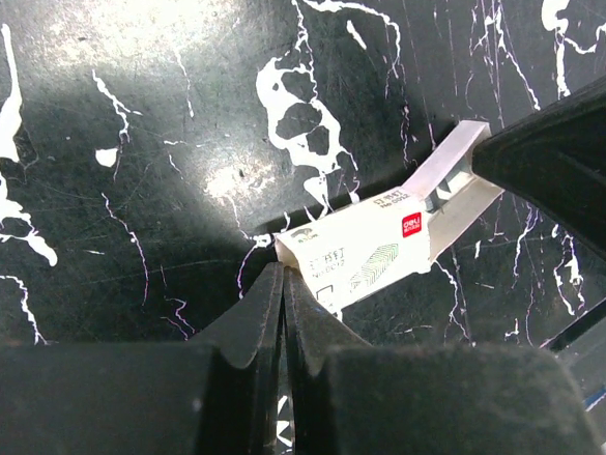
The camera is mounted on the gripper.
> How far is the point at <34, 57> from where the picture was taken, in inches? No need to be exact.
Approximately 4 inches.
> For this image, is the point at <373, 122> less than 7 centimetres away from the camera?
No.
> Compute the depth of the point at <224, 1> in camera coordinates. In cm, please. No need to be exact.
Approximately 12 centimetres.
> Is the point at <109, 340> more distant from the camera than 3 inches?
Yes.
